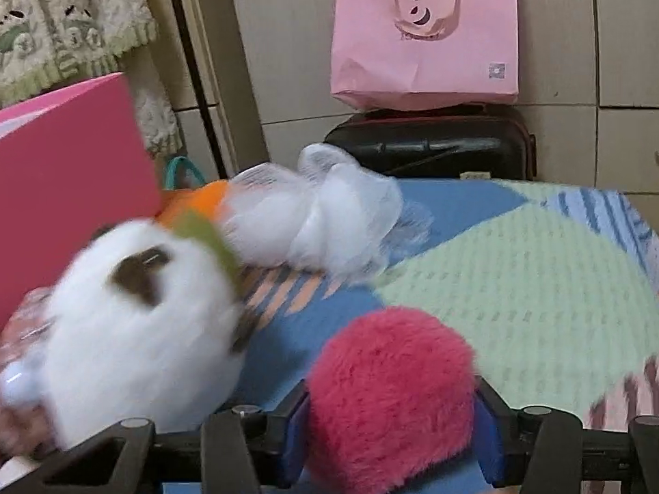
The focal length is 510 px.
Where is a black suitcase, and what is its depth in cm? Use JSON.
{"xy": [467, 139], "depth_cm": 77.0}
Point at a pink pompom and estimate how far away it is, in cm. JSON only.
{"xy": [391, 382], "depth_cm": 12.6}
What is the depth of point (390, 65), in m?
0.789
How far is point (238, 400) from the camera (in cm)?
18.9
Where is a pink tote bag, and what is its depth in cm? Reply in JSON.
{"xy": [425, 31], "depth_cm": 76.0}
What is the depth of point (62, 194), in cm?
26.1
